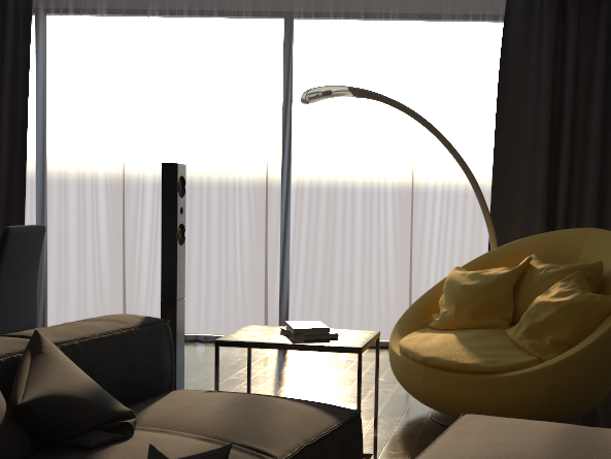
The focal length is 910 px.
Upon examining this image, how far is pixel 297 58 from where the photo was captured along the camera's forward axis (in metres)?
6.77

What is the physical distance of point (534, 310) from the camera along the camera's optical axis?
436cm

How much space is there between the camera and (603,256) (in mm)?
4693

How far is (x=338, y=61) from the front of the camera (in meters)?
6.76

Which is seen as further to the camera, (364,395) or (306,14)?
(306,14)

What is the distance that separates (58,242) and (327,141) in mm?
2222

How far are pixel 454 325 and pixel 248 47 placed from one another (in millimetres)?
2981

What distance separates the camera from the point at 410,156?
22.0ft

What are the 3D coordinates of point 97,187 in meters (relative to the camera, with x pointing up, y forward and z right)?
(0.31, 7.03, -1.56)

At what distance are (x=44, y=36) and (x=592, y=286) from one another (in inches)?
182

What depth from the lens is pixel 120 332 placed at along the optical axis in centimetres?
329

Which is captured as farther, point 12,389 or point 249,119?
point 249,119

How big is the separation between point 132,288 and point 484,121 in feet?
9.70

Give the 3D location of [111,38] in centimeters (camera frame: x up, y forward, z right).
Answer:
(143, 702, -144)

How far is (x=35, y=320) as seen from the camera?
15.7 ft

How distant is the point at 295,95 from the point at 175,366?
330cm

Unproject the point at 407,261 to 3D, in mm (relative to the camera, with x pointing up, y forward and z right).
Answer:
(-239, 6754, 765)

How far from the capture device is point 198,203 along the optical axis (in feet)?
23.0

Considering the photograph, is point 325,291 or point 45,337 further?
point 325,291

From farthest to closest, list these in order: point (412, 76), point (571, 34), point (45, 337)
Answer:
point (412, 76)
point (571, 34)
point (45, 337)

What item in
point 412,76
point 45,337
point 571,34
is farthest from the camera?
point 412,76

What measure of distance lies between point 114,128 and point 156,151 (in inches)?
13.9

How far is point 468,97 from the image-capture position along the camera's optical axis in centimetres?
662
